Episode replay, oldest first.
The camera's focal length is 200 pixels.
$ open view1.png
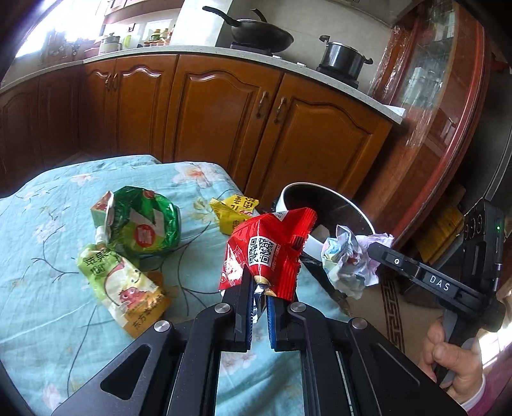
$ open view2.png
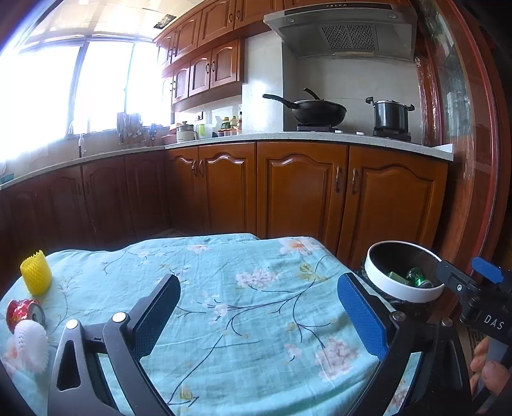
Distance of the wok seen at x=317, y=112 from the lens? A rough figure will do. about 903 millimetres
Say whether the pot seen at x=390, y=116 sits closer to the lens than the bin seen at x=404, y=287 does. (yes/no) no
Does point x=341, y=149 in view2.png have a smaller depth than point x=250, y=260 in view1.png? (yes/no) no
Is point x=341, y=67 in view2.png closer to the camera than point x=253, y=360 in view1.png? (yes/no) no
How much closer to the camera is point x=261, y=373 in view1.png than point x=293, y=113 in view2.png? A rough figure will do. 858 millimetres
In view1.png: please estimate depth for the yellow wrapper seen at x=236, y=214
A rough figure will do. about 276 millimetres
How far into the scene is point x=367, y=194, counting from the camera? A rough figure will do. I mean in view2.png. about 742 millimetres
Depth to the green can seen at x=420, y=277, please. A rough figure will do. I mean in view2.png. about 321 millimetres
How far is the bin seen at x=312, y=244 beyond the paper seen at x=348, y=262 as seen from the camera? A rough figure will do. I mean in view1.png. about 92 millimetres
